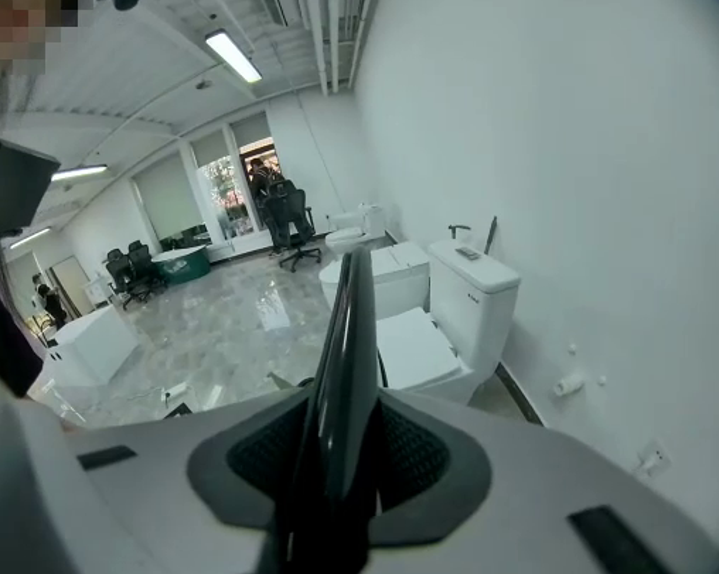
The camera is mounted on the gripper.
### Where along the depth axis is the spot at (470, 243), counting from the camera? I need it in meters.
approx. 1.132 meters

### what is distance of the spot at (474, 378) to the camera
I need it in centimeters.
approx. 69.6 centimeters

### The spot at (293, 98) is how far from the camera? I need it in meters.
approx. 3.025 meters

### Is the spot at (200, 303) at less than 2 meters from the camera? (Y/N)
N

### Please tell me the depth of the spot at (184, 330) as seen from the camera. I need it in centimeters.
approx. 198.6 centimeters

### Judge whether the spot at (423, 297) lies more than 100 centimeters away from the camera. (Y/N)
Y

